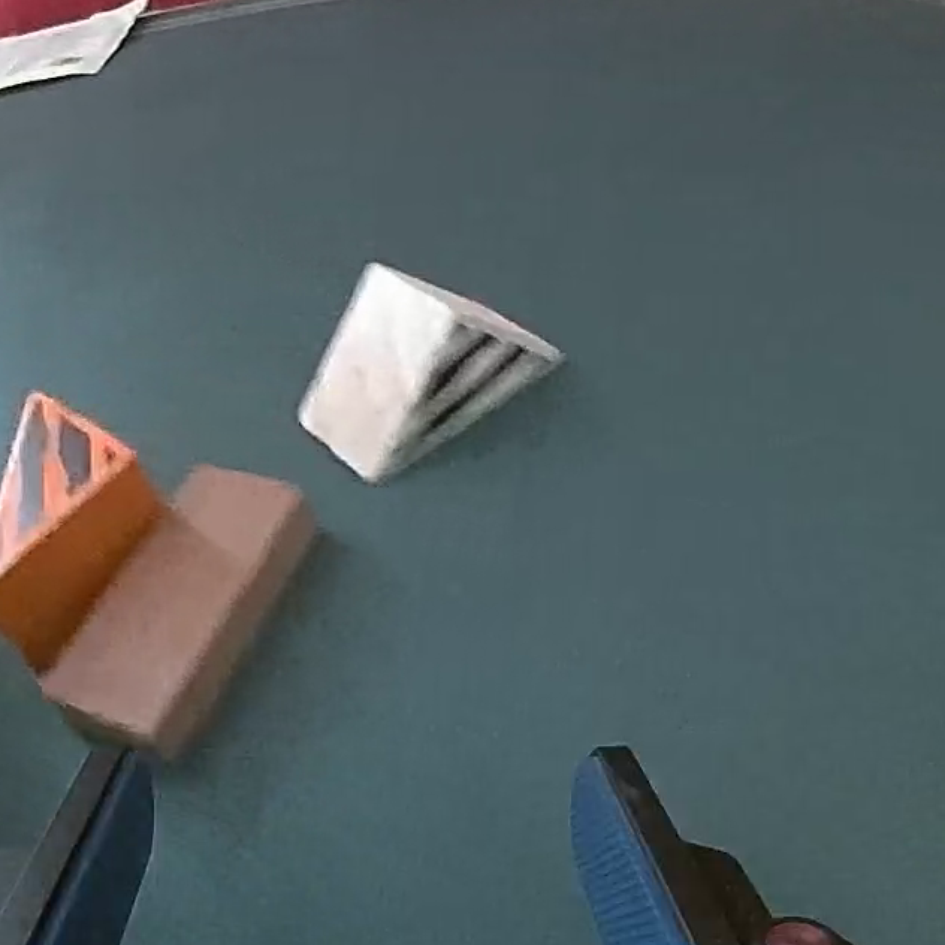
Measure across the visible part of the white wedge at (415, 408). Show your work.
Actual span ≈ 4.3 cm
Edges: (377, 485), (470, 299)
Span in pixels = √((470 - 377)² + (485 - 299)²) = 208 px
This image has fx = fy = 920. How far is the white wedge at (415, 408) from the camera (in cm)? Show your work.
Depth = focal length · actual span / span in pixels = 920 · 4.3 / 208 = 19.0 cm
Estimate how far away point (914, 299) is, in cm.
20.0
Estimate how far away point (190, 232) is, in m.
0.288
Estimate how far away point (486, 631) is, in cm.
16.4
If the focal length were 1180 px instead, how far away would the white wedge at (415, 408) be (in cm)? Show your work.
Depth = focal length · actual span / span in pixels = 1180 · 4.3 / 208 = 24.4 cm
